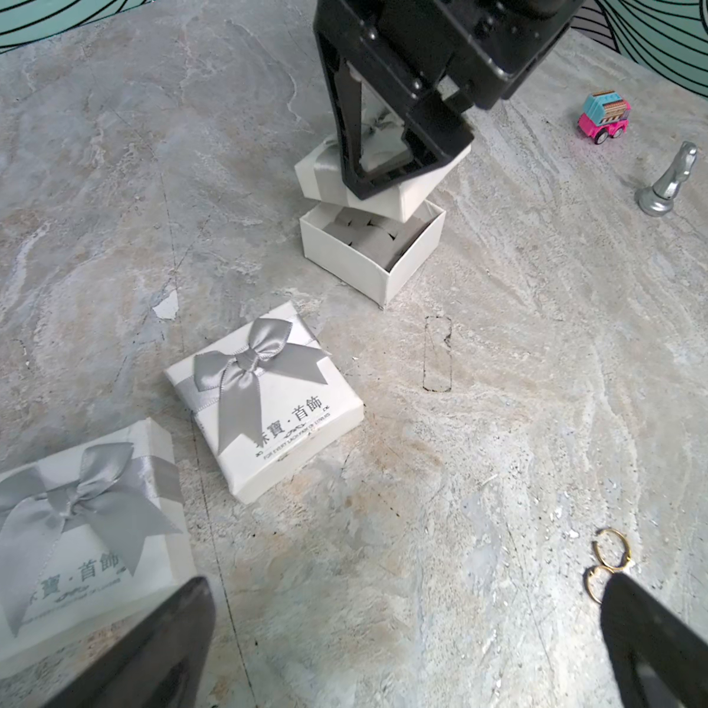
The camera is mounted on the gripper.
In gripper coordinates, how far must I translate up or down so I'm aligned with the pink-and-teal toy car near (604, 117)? It's 4.3 in up in the gripper's frame.
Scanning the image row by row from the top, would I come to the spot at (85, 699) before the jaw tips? No.
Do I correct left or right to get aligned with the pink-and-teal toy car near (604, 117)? Right, that's it.
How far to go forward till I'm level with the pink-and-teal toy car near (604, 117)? Around 14.4 in forward.
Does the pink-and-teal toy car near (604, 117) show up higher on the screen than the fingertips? Yes.
